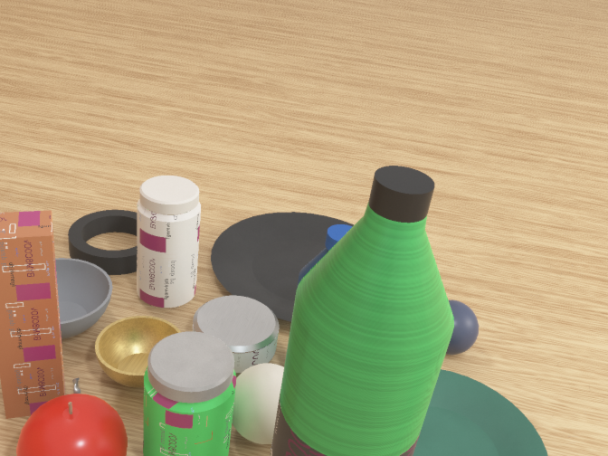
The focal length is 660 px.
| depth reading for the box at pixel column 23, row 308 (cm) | 49.6 |
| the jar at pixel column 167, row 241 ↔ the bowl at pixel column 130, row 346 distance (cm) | 10.8 |
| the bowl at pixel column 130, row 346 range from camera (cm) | 63.1 |
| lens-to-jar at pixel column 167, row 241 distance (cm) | 64.9 |
